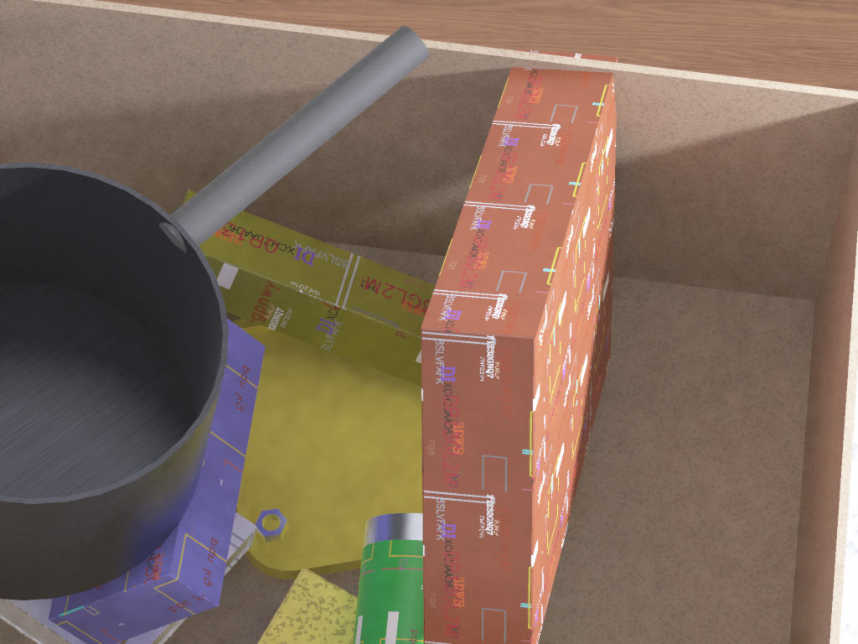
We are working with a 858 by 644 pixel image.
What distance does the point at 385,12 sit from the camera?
9.710ft

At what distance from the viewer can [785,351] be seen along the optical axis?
2090 millimetres

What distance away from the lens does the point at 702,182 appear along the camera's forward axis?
201.2 centimetres

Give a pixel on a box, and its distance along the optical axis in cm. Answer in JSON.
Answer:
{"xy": [517, 356], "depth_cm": 169.0}

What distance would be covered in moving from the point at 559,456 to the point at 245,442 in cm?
19.0

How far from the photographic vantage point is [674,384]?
207.6cm

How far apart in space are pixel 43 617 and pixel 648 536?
0.359 metres

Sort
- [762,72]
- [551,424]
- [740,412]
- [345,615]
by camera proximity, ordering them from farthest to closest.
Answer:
[762,72] → [740,412] → [345,615] → [551,424]

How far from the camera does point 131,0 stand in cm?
295.7

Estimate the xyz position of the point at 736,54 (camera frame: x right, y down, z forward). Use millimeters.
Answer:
(260, -227, 2951)

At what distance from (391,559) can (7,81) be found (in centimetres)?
36.9

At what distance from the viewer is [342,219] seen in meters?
2.093

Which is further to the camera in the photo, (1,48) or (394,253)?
(394,253)

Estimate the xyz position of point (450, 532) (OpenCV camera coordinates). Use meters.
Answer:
(0.011, 0.106, 1.750)

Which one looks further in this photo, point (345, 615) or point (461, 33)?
point (461, 33)

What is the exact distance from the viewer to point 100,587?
1.867 m

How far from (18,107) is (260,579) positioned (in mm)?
309

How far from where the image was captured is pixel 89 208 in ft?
6.038
